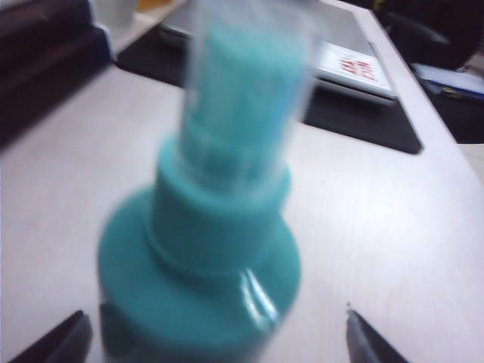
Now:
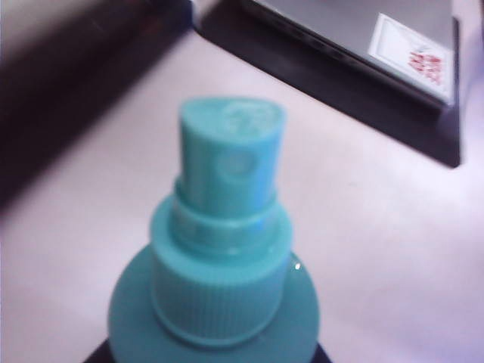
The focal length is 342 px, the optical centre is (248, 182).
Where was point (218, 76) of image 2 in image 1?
[146, 99]
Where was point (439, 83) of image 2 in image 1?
[375, 80]
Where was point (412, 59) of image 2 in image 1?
[343, 64]
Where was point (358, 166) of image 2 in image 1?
[320, 165]
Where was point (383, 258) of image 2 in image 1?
[379, 252]
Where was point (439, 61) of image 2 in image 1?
[368, 65]
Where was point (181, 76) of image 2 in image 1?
[101, 102]
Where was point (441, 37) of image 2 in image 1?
[361, 48]
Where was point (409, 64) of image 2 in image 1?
[343, 68]
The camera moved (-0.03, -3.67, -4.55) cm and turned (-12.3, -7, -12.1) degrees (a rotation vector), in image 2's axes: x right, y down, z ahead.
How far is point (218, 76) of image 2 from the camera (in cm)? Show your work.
Match in image 1: (146, 99)
Lens distortion: small
Without the rotation = (146, 99) rotated by (12.3, 7, 12.1) degrees = (212, 3)
Shift in y = 3 - 76 = -73 px
Pixels from centre = 3 - 182 = -179 px
Depth = (focal length · move down - pixels from centre · move ahead) / shift = (342 · (-3.67) - (-179) · (-4.55)) / (-73) = (-1255.14 - 814.45) / (-73) = -2069.59 / (-73) = 28.4 cm
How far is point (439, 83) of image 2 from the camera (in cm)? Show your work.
Match in image 1: (375, 80)
Lens distortion: small
Without the rotation = (375, 80) rotated by (12.3, 7, 12.1) degrees = (469, 24)
Shift in y = 24 - 83 = -59 px
Pixels from centre = 24 - 182 = -158 px
Depth = (focal length · move down - pixels from centre · move ahead) / shift = (342 · (-3.67) - (-158) · (-4.55)) / (-59) = (-1255.14 - 718.9) / (-59) = -1974.04 / (-59) = 33.5 cm
